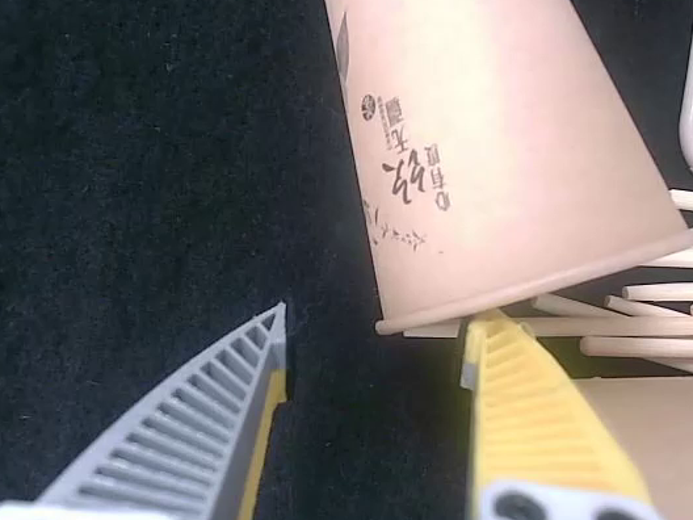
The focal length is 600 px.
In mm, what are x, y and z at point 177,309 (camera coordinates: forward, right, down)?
(174, -49, 14)

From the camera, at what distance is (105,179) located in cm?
17.3

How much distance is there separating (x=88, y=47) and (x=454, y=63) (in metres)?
0.115

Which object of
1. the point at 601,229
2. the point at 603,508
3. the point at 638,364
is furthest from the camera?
the point at 638,364

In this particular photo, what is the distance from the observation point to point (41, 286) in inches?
6.77

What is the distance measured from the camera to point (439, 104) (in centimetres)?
11.5

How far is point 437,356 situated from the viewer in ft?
0.580

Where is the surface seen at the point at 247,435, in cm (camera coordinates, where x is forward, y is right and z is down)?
(9.8, -1.6, 2.8)

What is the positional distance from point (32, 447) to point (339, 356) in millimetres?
89

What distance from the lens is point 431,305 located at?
114mm

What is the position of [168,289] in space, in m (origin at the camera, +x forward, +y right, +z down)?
(0.173, -0.051, 0.008)

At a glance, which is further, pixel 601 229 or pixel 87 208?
pixel 87 208

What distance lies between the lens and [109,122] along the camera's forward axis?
0.567 feet

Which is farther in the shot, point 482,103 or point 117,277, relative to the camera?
point 117,277

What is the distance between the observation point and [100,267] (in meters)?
0.173

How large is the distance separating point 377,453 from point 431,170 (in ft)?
0.315

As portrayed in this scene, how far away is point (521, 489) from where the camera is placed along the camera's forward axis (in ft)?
0.257

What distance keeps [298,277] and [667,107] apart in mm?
124

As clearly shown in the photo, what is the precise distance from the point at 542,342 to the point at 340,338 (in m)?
0.057

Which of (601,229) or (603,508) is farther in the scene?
(601,229)

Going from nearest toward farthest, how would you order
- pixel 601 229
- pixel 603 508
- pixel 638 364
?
pixel 603 508 < pixel 601 229 < pixel 638 364

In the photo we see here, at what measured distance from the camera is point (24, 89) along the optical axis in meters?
0.172

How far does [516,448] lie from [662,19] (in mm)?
154
